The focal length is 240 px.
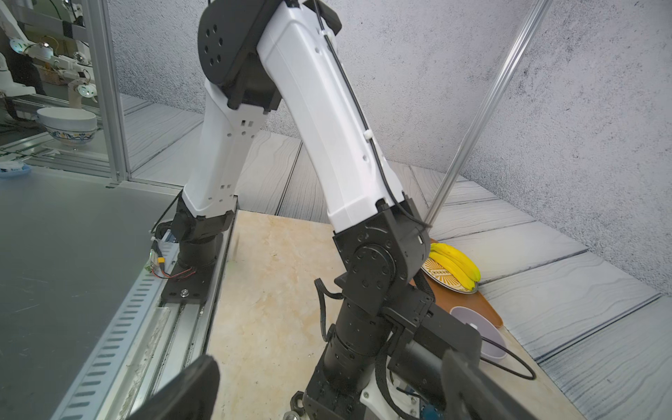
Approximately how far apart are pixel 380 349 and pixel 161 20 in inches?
29.80

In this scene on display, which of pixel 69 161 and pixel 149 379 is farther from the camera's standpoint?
pixel 69 161

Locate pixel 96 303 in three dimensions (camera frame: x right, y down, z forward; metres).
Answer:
(-0.348, 0.109, 0.346)

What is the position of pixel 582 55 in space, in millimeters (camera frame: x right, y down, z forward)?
(592, -372, 556)

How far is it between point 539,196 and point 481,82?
1.173 ft

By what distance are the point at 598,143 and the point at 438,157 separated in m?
0.37

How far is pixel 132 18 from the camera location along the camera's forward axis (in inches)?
20.45

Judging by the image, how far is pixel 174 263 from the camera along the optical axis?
441mm

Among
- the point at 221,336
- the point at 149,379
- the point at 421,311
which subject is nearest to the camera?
the point at 421,311

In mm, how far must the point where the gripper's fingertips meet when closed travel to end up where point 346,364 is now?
165

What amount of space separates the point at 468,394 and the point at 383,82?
74.4 cm

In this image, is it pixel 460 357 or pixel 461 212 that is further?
pixel 461 212

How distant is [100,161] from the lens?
629 mm

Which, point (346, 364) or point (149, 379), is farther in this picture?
point (149, 379)

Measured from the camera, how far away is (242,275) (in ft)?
1.57

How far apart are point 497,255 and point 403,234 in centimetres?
65.6

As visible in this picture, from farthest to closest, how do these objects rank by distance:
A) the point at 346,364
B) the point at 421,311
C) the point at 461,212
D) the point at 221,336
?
the point at 461,212 > the point at 221,336 > the point at 346,364 > the point at 421,311

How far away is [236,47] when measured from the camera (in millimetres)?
226

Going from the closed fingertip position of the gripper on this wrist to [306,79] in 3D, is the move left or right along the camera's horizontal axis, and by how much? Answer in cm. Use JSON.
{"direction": "left", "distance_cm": 2.2}

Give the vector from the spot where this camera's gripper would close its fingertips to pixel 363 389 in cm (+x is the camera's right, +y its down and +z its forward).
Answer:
(3.3, 11.3, 15.5)

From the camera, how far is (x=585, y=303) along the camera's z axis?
507mm

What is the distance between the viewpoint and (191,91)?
62.1 centimetres

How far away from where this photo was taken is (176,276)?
0.41 m

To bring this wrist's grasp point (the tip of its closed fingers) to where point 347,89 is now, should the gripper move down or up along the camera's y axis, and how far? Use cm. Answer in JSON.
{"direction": "up", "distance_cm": 15.8}

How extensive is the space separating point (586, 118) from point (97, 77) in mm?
1088

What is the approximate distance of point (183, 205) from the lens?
0.39m

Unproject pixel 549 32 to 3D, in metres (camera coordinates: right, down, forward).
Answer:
(0.570, -0.469, 0.619)
